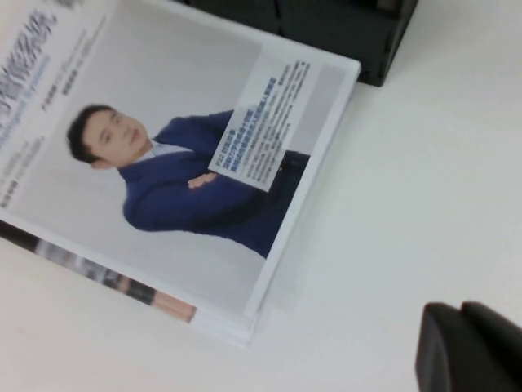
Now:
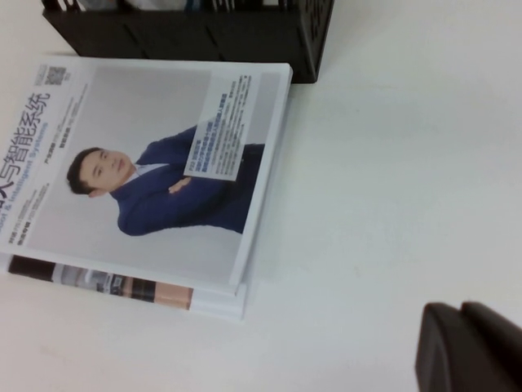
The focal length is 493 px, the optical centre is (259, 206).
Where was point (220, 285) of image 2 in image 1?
[232, 314]
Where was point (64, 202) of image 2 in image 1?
[61, 167]
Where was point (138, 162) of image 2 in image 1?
[156, 139]
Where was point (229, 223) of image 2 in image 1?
[253, 241]
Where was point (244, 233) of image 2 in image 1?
[268, 258]
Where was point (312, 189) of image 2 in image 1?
[353, 219]
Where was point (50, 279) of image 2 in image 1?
[34, 251]
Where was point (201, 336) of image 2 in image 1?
[199, 358]
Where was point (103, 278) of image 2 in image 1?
[97, 267]
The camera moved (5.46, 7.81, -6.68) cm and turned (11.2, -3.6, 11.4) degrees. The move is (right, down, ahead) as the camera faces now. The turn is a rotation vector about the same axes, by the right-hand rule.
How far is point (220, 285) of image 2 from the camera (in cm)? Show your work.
Same point in image 1: (232, 314)
Lens distortion: small
Corrected for the turn = (232, 314) rotated by (-11.2, 3.6, -11.4) degrees = (295, 421)
Disparity in y = 421 - 285 = 136 px
Pixels from centre = 421 - 206 = 215 px
Depth = (focal length * move down - pixels from centre * move ahead) / disparity = (493 * 7.81 - 215 * (-6.68)) / 136 = (3850.33 - (-1436.2)) / 136 = 5286.53 / 136 = 38.9 cm
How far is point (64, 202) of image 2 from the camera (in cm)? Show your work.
Same point in image 1: (61, 167)
Lens distortion: small
Corrected for the turn = (61, 167) rotated by (-11.2, 3.6, -11.4) degrees = (100, 299)
Disparity in y = 299 - 202 = 97 px
Pixels from centre = 299 - 206 = 93 px
Depth = (focal length * move down - pixels from centre * move ahead) / disparity = (493 * 7.81 - 93 * (-6.68)) / 97 = (3850.33 - (-621.24)) / 97 = 4471.57 / 97 = 46.1 cm
